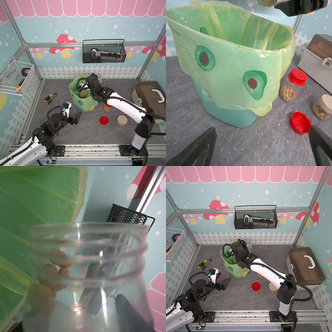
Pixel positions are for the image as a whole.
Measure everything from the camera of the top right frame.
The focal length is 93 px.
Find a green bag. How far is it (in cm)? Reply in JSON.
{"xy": [227, 43], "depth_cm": 11.3}
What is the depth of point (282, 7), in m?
0.17
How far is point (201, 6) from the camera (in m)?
0.19
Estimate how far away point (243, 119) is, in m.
0.25
